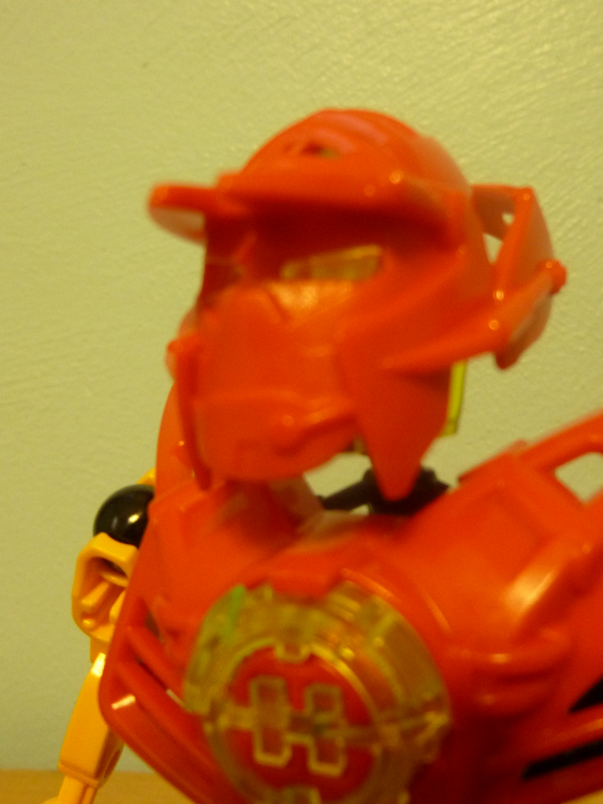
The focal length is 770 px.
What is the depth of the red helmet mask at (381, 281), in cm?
6.9
